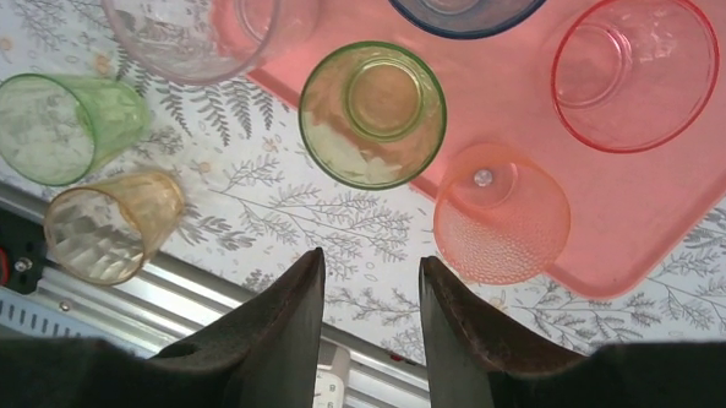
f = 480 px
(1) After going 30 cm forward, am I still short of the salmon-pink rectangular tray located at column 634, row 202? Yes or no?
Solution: No.
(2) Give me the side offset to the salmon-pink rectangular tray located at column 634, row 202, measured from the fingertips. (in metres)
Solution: Probably 0.20 m to the right.
